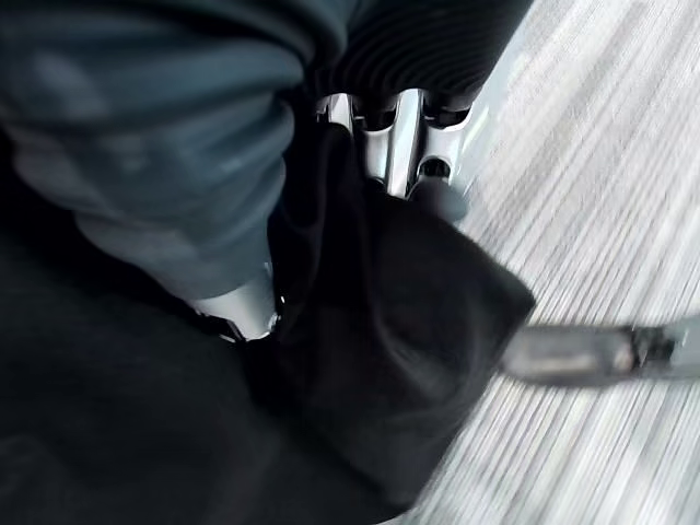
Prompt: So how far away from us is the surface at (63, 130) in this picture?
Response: 4.5 centimetres

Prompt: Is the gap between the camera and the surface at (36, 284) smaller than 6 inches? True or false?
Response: true

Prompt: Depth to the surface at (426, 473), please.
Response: 12.2 centimetres

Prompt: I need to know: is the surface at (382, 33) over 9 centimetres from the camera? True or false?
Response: false

